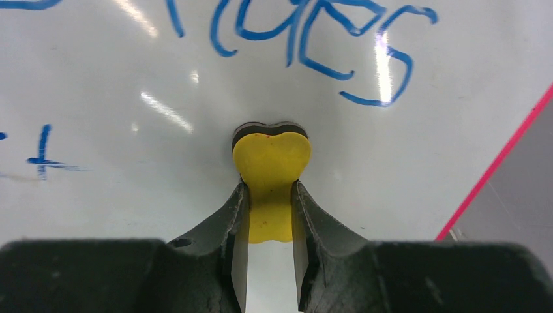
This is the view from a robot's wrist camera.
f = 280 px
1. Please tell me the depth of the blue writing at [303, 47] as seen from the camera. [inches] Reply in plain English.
The blue writing at [303, 47] appears at a camera distance of 5.1 in.
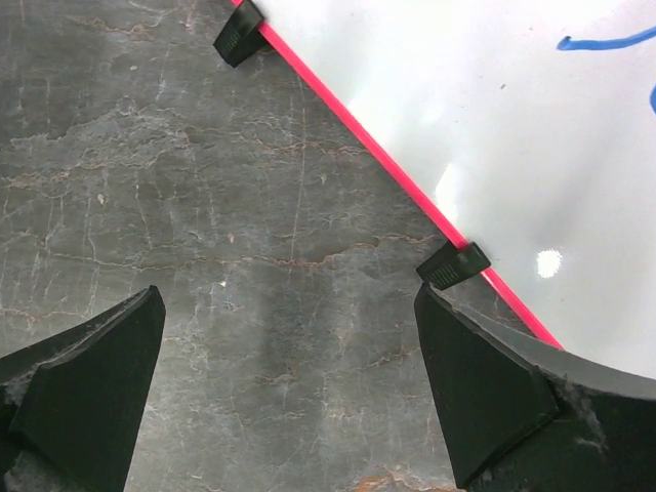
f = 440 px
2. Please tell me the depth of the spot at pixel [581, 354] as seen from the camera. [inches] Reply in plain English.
The spot at pixel [581, 354] appears at a camera distance of 8.1 in.
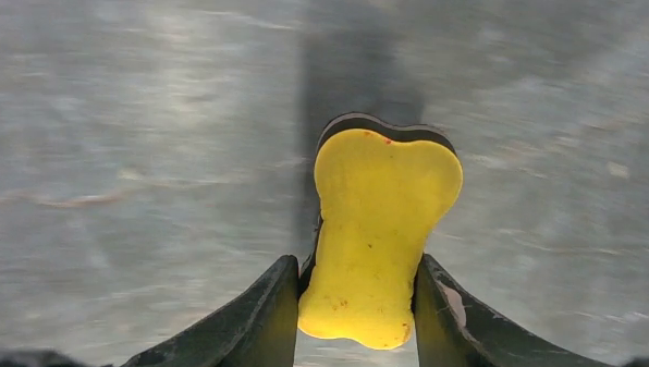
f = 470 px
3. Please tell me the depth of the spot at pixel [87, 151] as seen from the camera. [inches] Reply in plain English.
The spot at pixel [87, 151] appears at a camera distance of 6.2 in.
